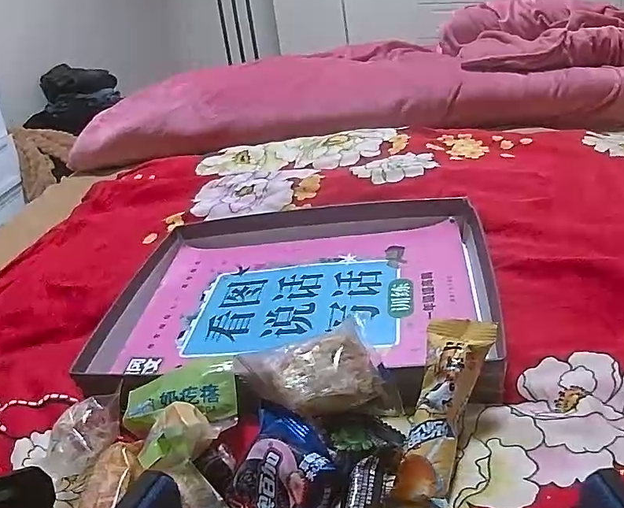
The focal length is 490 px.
How far is the spot at pixel [94, 4] from me, looking through this camera?
1) 46 cm 2) 80 cm 3) 140 cm 4) 245 cm
Answer: 4
Tell me the distance from the camera to the blue cookie packet at pixel [282, 491].
1) 20 cm 2) 32 cm
Answer: 1
Compare the spot at pixel [389, 388] with the spot at pixel [592, 454]: which one is closer to the camera?
1) the spot at pixel [592, 454] 2) the spot at pixel [389, 388]
Answer: 1
Need depth of the spot at pixel [96, 459] from the camera.
1) 26 cm 2) 92 cm 3) 49 cm
Answer: 1
Where along the depth axis is the spot at pixel [526, 76], counting from the camera?
1) 76 cm 2) 44 cm 3) 129 cm 4) 26 cm
Answer: 1
Please report the distance between the lens and the spot at pixel [221, 17].
1) 325 cm 2) 212 cm
Answer: 1
